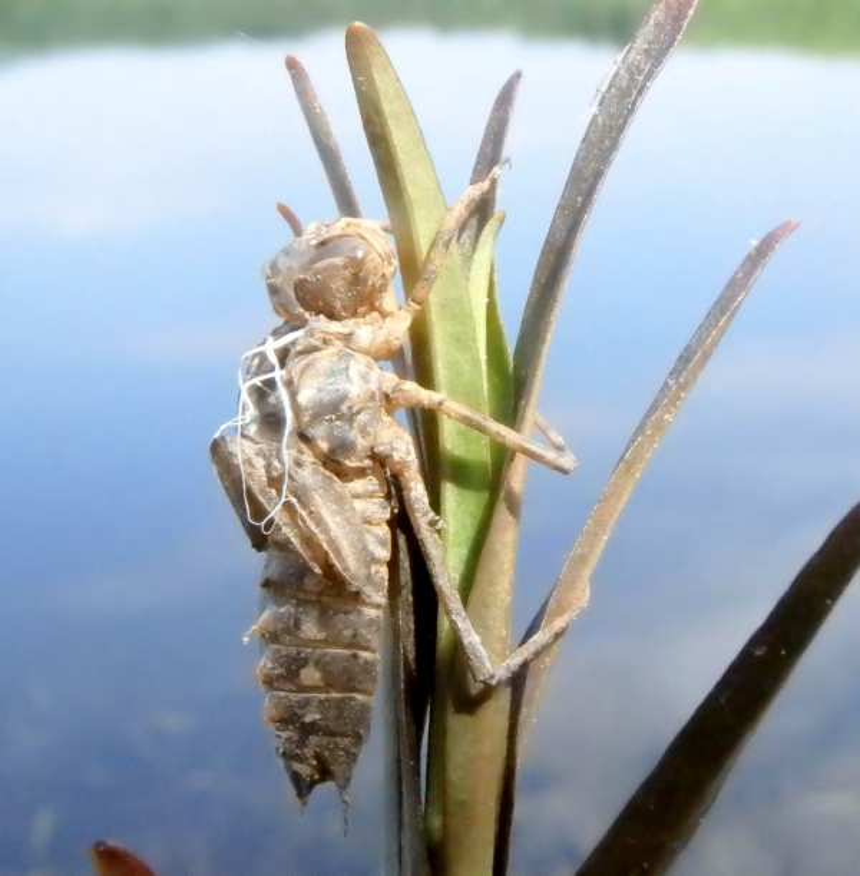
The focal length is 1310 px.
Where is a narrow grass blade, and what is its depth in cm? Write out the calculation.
Location: (644, 453)
Opposite edges: (523, 716), (781, 225)
Apparent span = sqrt((781 - 523)^2 + (716 - 225)^2) = 555 px
Actual span: about 2.1 cm
Depth = focal length * actual span / apparent span = 1310 * 2.1 / 555 = 5.0 cm
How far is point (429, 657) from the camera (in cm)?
5.2
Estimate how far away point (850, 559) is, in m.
0.04
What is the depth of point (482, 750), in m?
0.05
